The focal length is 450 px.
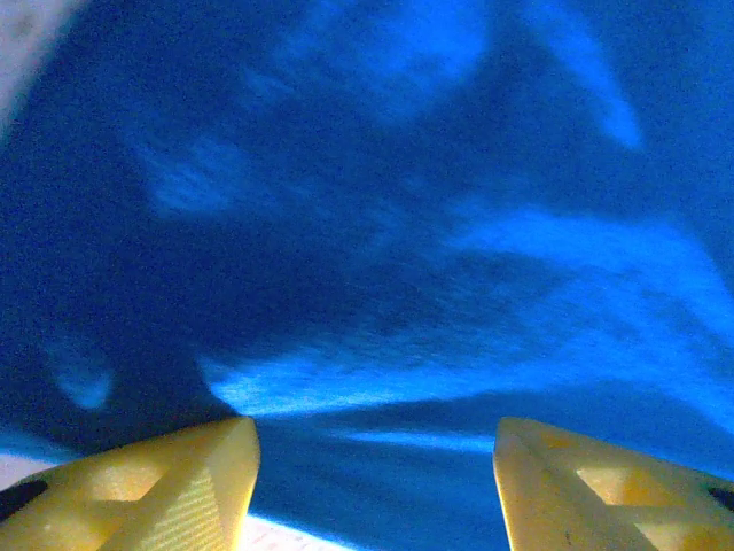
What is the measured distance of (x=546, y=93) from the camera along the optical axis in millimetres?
78

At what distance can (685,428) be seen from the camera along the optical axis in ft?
0.421

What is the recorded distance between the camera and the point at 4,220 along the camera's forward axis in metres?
0.067

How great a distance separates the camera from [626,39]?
0.246 ft

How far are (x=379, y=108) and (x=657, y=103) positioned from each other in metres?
0.052

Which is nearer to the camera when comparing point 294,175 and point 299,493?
point 294,175

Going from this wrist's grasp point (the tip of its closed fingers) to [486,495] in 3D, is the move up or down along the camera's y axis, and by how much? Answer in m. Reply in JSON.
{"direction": "down", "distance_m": 0.024}

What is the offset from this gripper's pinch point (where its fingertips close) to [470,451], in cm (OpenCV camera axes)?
(2.5, 1.0, 1.7)

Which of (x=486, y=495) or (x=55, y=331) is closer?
(x=55, y=331)

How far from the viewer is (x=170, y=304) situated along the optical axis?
0.078m

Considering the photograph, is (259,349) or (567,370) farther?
(567,370)

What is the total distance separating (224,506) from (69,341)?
3.9 centimetres

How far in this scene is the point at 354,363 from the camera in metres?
0.092

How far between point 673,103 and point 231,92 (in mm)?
79

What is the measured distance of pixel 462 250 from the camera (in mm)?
89

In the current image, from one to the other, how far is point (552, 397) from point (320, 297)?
0.066 meters

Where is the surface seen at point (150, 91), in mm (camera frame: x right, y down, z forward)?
(-32, -27, 66)

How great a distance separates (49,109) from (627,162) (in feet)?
0.327

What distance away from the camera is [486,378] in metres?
0.102

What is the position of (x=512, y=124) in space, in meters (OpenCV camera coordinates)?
(0.026, -0.027, 0.080)

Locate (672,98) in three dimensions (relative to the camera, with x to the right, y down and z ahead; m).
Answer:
(0.056, -0.033, 0.081)

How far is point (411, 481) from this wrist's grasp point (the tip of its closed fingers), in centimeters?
2.5

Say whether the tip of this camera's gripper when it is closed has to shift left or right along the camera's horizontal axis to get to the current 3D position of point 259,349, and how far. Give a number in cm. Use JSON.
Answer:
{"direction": "left", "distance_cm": 2.2}

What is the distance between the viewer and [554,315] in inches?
3.93
